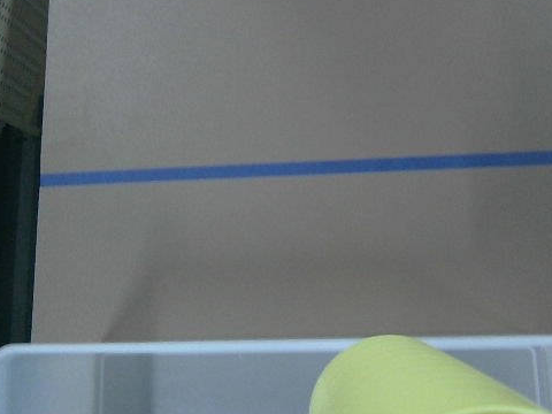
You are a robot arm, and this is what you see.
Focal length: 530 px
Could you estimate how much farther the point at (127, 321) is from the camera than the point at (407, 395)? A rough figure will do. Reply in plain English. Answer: In this image, the point at (127, 321) is behind the point at (407, 395) by roughly 23 centimetres.
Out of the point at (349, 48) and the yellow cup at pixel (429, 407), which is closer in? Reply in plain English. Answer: Measured from the camera, the closer of the point at (349, 48) and the yellow cup at pixel (429, 407) is the yellow cup at pixel (429, 407).
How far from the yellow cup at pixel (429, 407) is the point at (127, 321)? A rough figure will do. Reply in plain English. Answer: Going straight from the point at (127, 321) to the yellow cup at pixel (429, 407) covers 28 centimetres.
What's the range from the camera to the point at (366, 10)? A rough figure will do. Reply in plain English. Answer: The distance between the lens and the point at (366, 10) is 39 centimetres.
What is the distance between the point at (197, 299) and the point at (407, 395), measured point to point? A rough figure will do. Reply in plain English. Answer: From the point at (197, 299) to the point at (407, 395) it is 25 centimetres.
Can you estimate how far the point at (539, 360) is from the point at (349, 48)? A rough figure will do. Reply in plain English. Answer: From the point at (349, 48) to the point at (539, 360) it is 24 centimetres.
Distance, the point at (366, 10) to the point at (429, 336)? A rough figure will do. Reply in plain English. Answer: The Euclidean distance from the point at (366, 10) to the point at (429, 336) measures 23 centimetres.
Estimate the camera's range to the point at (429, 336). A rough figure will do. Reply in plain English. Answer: In this image, the depth of the point at (429, 336) is roughly 35 centimetres.
